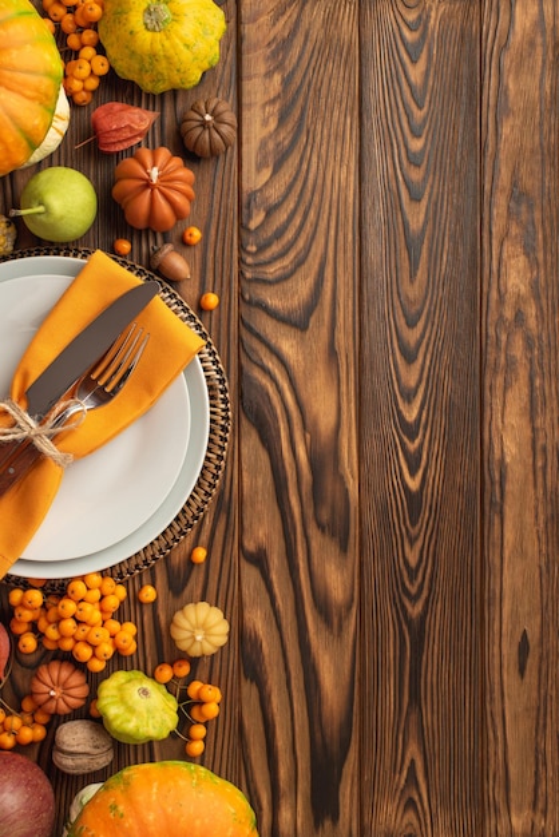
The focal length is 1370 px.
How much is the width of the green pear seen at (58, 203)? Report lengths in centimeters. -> Roughly 5.2 cm
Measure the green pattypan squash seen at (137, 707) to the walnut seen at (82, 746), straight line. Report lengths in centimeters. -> Roughly 5.3 cm
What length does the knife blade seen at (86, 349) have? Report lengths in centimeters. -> Roughly 12.6 cm
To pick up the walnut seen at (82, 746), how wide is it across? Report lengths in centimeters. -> Roughly 3.6 cm
